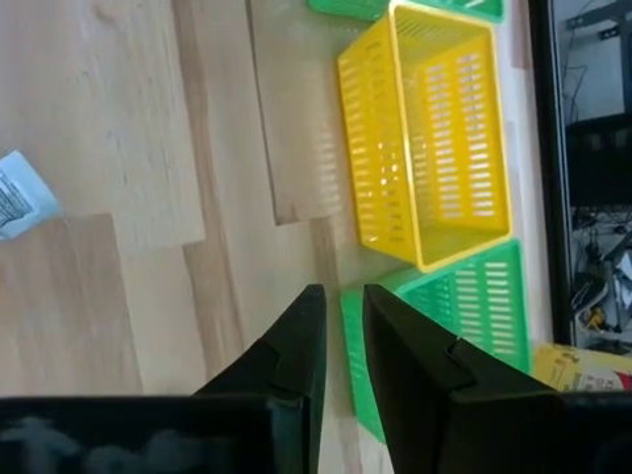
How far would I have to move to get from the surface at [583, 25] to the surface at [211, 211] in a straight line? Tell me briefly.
It comes to 3312 mm.

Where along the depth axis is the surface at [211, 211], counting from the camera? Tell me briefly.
223 mm or so.

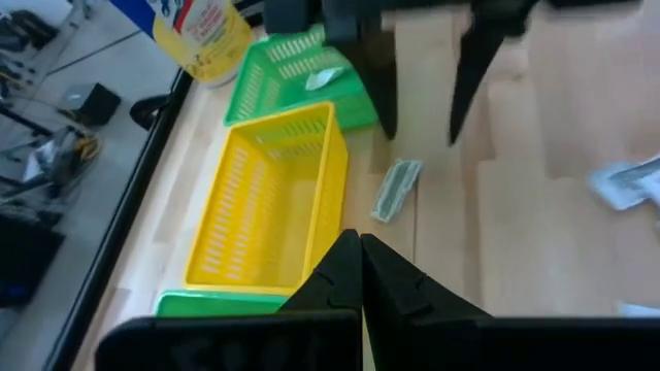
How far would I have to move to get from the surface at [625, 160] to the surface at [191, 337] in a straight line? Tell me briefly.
It comes to 262 mm.

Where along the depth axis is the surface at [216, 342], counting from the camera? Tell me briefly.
36 mm or so.

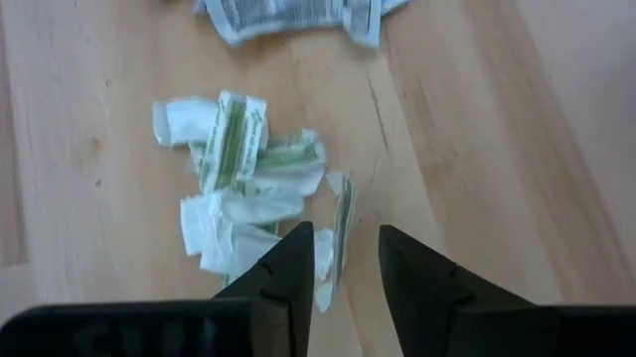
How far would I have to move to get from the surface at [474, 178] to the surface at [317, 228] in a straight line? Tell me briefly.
It comes to 75 mm.

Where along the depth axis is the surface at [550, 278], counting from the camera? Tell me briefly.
139 mm or so.

